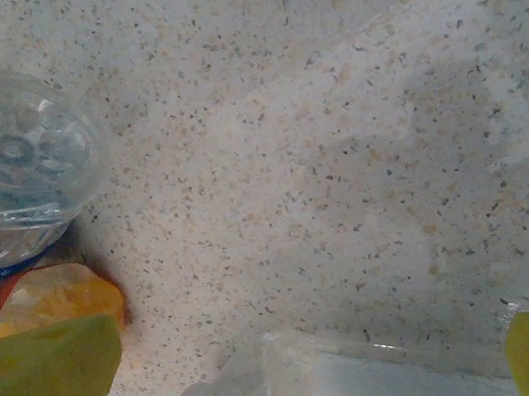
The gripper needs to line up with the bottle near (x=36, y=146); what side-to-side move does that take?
About 10.9cm left, I think.
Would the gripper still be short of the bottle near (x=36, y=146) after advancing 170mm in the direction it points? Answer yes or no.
no
